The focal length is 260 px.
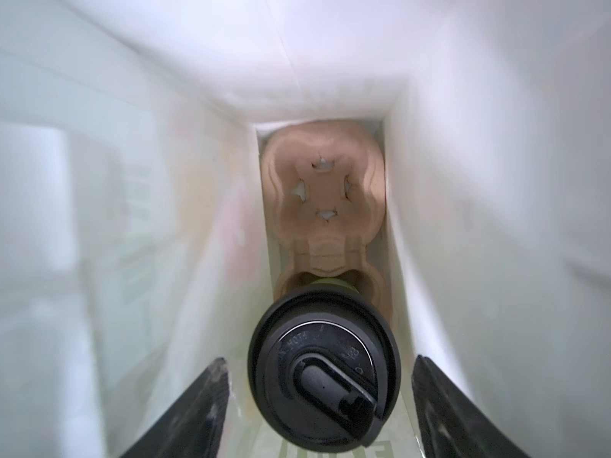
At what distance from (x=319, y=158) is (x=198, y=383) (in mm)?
173

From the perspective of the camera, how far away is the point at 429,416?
0.082 meters

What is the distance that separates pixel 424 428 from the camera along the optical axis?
0.283 ft

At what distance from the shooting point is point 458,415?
66 mm

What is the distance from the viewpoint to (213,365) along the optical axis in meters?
0.089

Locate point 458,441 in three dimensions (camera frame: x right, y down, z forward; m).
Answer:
(0.040, 0.052, 0.066)

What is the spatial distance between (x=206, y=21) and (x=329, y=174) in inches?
6.02

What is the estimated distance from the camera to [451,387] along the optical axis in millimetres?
76

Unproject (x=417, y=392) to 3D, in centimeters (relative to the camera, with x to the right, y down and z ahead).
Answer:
(4.1, 5.6, 9.3)

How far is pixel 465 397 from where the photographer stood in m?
0.073

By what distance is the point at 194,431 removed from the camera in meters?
0.076

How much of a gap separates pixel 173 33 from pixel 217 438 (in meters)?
0.125

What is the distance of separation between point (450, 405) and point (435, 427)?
0.015m

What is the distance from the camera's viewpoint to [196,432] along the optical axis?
7.7 centimetres

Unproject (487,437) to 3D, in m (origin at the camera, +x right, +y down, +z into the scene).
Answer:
(0.043, 0.046, 0.060)

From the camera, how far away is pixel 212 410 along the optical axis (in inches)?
3.36
